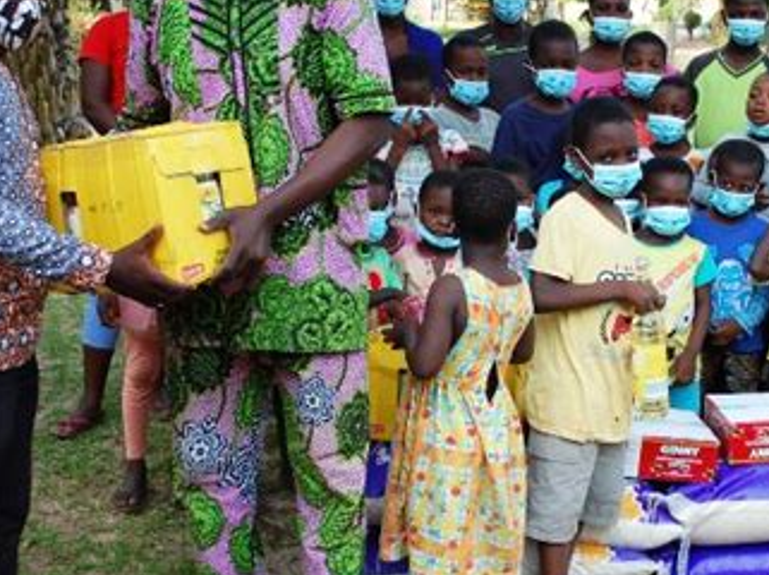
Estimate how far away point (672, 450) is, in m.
3.76
